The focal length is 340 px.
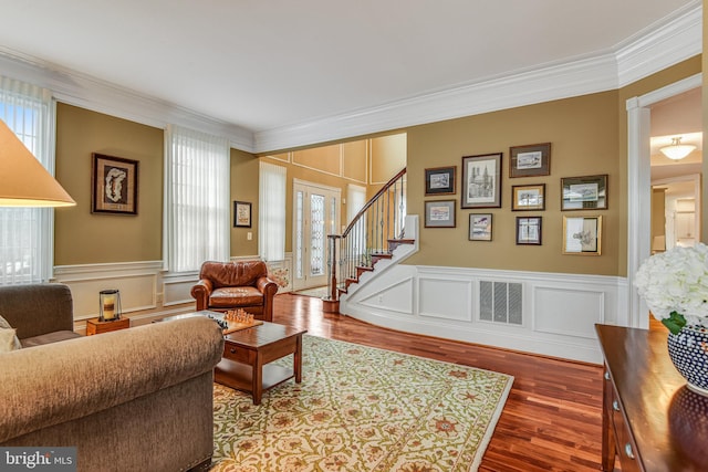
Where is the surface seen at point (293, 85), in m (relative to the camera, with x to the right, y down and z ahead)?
(-0.72, -1.80, 4.07)

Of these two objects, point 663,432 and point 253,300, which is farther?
point 253,300

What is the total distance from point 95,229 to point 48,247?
0.52m

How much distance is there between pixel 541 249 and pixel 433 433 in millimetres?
2421

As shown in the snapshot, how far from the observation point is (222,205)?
5543 millimetres

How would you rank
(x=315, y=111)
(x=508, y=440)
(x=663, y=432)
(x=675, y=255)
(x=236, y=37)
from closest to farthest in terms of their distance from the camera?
(x=663, y=432), (x=675, y=255), (x=508, y=440), (x=236, y=37), (x=315, y=111)

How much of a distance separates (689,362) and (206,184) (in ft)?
18.2

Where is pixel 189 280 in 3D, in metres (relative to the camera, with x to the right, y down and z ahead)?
(-2.48, 0.67, 5.14)

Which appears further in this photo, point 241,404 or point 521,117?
point 521,117

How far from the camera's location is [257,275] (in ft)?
16.4

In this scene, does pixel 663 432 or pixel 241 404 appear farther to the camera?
pixel 241 404

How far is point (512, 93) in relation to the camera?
3828 mm

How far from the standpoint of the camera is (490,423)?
2.27 m

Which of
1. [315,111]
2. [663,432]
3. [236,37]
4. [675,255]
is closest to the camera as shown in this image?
[663,432]

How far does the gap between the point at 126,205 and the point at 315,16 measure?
11.2 feet

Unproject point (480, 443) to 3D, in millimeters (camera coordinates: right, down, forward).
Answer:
(766, 1258, 2057)

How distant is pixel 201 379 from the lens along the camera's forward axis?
5.73ft

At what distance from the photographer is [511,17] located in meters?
2.76

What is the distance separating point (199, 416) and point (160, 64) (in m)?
3.57

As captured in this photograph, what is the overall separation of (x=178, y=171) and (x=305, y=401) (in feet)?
12.9

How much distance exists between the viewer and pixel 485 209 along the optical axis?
3977 millimetres

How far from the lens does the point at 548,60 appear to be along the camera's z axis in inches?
135

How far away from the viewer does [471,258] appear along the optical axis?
4055 millimetres
